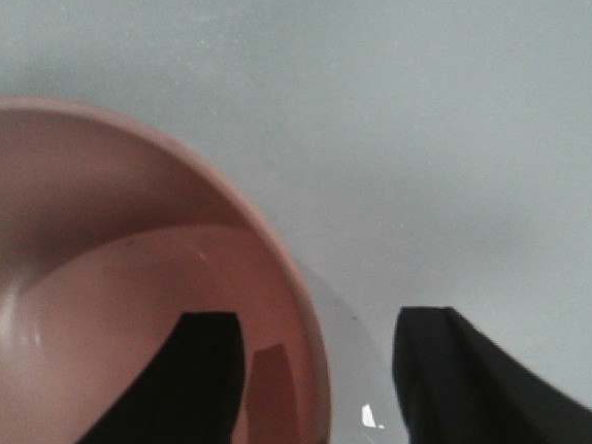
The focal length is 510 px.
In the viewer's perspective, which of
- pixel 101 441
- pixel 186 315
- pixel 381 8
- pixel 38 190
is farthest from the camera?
pixel 381 8

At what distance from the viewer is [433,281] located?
0.535 feet

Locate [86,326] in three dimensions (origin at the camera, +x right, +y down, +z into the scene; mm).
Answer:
(-65, 32, 162)

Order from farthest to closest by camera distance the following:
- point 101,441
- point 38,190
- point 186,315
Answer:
point 38,190 > point 186,315 > point 101,441

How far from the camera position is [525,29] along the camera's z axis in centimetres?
15.7

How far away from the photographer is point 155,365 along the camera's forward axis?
0.091 m

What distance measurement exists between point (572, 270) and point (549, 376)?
0.113 feet

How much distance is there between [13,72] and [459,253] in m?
0.157

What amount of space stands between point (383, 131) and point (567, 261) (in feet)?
0.232

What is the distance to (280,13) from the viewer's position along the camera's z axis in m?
0.163

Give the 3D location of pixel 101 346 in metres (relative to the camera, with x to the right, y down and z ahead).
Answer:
(-0.061, 0.039, 0.162)

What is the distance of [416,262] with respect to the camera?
0.163 metres

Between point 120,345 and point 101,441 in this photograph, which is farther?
point 120,345

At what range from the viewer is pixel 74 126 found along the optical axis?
0.412ft

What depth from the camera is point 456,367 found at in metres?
0.091

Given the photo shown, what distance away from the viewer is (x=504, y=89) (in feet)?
0.519

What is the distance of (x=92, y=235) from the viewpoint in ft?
0.511

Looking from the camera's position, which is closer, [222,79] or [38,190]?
[38,190]

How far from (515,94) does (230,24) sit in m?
0.093

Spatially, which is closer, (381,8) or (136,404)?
(136,404)

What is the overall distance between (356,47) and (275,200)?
0.181 ft

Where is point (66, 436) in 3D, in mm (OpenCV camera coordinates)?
(-72, 67, 164)

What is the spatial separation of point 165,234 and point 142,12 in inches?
2.86
